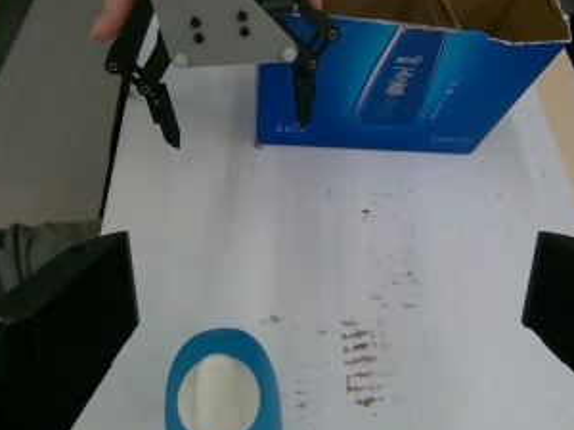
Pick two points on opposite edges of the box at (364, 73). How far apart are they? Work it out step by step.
Actual size ≈ 24.3 cm
Opposite edges: (259, 73), (538, 73)
Apparent size = 538 − 259 = 279 px
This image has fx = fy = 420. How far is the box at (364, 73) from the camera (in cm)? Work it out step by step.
Distance from the camera = focal length × actual size / apparent size = 420 × 24.3 / 279 = 36.6 cm
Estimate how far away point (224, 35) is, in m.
0.209
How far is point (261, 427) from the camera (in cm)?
17.8
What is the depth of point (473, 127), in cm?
42.4
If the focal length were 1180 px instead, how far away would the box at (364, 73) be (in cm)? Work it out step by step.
Distance from the camera = focal length × actual size / apparent size = 1180 × 24.3 / 279 = 102.8 cm
